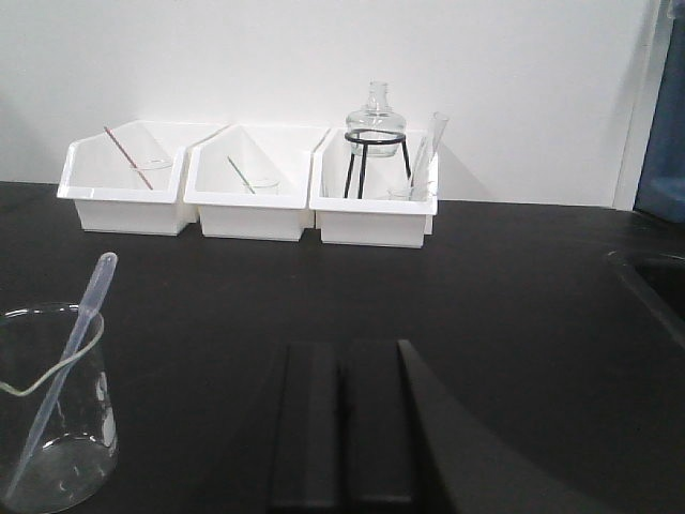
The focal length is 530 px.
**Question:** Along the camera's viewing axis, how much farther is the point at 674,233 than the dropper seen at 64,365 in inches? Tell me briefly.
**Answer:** Approximately 17.5 inches.

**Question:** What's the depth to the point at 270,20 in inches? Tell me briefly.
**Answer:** Close to 30.4 inches.

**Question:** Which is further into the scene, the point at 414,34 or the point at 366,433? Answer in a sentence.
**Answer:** The point at 414,34 is further away.

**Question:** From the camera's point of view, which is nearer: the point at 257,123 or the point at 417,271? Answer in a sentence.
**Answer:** The closer one is the point at 417,271.

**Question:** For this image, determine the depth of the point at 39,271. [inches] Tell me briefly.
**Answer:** 22.9 inches from the camera.

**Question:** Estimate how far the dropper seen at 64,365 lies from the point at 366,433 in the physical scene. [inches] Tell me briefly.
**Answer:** ~9.5 inches

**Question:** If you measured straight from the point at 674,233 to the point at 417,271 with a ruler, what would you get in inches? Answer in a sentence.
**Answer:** They're about 15.2 inches apart.

